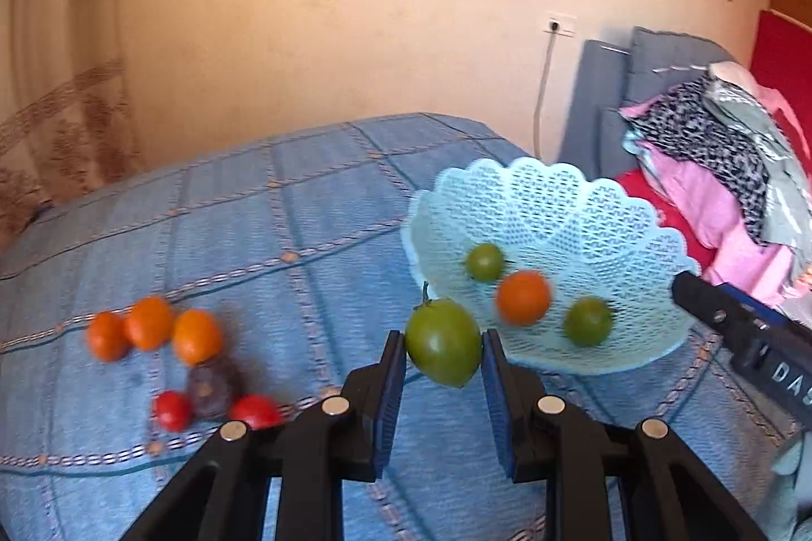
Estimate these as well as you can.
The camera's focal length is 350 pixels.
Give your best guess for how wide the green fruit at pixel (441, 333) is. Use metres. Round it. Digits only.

0.03

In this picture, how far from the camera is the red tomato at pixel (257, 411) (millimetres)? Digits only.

149

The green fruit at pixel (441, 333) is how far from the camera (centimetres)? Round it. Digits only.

11

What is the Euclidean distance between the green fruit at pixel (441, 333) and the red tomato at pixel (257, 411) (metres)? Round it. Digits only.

0.12

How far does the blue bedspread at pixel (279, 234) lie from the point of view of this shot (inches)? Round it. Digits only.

11

